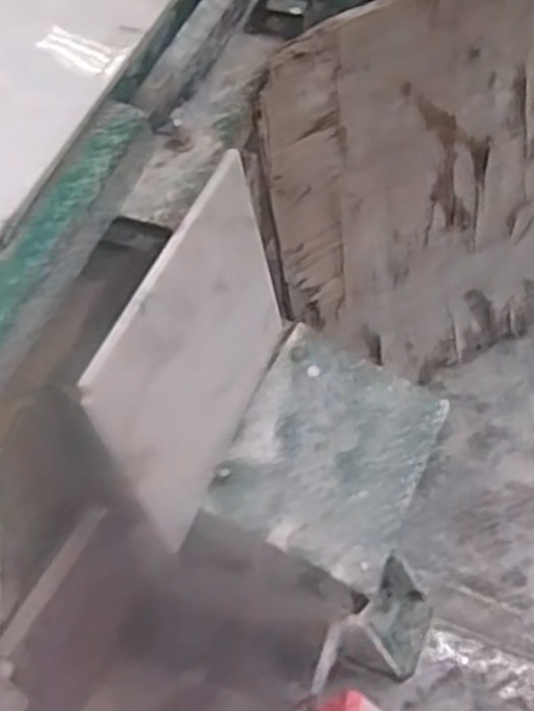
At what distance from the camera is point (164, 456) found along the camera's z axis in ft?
2.894

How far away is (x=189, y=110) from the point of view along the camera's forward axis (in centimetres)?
88.7

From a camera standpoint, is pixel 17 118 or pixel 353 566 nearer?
pixel 17 118

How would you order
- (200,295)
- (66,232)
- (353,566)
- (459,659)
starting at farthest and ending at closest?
1. (459,659)
2. (353,566)
3. (200,295)
4. (66,232)

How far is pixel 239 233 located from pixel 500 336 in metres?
0.725

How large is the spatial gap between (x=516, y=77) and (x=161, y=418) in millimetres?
616

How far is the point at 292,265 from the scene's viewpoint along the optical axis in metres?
1.113

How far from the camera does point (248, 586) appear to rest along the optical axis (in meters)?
1.064

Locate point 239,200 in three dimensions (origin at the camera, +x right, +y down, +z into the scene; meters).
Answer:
(-0.028, -0.161, 0.891)

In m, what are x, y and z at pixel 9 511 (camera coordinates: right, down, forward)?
(-0.240, 0.142, 0.877)

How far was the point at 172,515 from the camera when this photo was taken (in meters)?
0.936

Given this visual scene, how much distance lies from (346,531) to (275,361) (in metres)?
0.217

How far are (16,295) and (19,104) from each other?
0.206 meters

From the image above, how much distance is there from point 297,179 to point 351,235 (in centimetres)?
14.2

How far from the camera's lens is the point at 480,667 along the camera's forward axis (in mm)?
1286

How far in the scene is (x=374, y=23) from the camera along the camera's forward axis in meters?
0.888

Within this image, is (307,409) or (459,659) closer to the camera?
(307,409)

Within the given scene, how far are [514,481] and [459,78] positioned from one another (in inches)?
26.46

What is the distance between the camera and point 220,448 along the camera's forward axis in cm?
100.7

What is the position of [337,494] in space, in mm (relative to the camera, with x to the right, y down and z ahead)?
(83, 155, 1016)

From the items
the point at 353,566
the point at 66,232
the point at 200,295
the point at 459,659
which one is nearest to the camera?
the point at 66,232

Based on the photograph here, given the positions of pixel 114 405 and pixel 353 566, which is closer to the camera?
pixel 114 405

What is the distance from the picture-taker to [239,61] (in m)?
0.915
